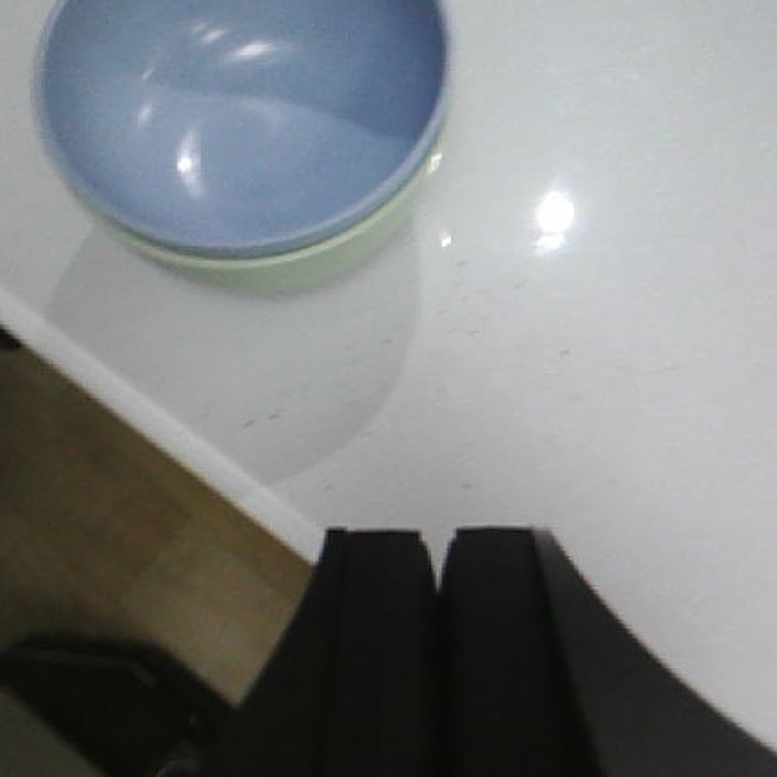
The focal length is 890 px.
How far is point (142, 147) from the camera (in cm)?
32.8
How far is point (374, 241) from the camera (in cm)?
30.2
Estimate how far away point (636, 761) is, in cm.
7.0
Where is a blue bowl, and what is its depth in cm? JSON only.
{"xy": [239, 95], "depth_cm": 34.9}
